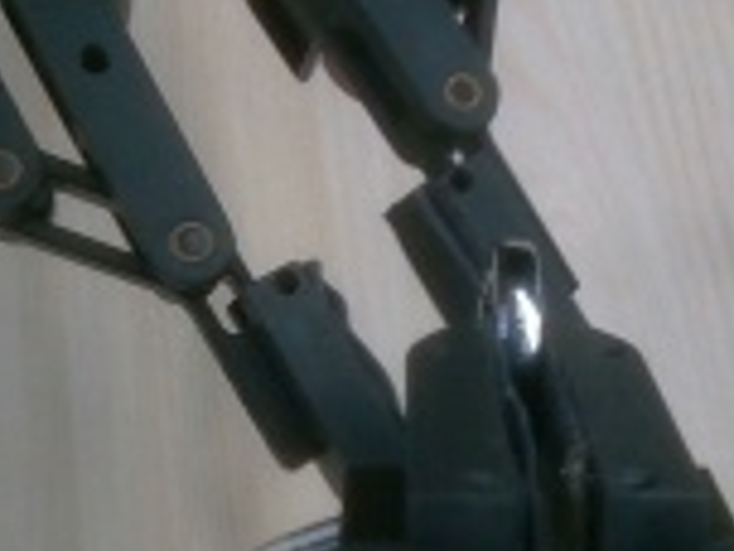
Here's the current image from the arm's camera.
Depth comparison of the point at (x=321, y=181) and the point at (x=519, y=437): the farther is the point at (x=321, y=181).
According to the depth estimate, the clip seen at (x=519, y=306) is 10.3 centimetres from the camera.
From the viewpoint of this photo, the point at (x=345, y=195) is 31.7 centimetres away.
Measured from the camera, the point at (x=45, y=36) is 12.9 centimetres away.
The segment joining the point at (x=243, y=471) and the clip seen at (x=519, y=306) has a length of 20.1 centimetres.
